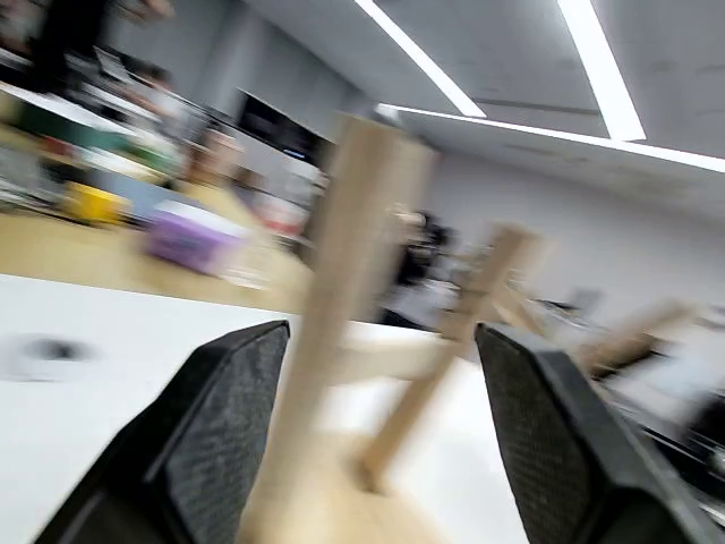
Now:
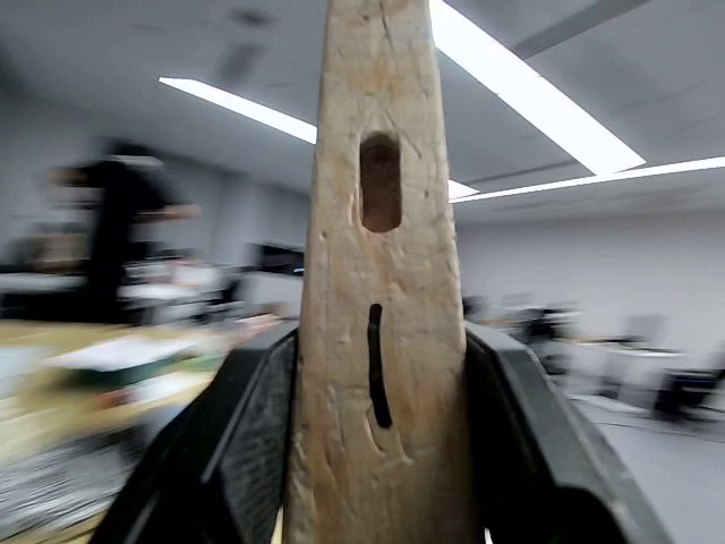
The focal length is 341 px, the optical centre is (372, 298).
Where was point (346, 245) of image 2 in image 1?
moved
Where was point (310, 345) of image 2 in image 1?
moved
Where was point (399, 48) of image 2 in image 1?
out of view
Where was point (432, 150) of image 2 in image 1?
moved
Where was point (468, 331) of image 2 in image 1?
on the gripper
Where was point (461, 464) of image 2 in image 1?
on the gripper
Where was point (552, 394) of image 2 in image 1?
on the gripper
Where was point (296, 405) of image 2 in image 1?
moved
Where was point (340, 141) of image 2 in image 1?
moved
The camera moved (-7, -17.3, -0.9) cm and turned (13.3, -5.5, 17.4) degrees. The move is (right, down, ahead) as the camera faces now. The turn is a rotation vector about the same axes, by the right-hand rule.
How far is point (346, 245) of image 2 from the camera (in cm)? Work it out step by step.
Same point in image 1: it moved, so can't triangulate
Depth ≈ 8.0 cm
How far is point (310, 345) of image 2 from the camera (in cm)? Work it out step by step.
Same point in image 1: it moved, so can't triangulate
Depth ≈ 7.5 cm
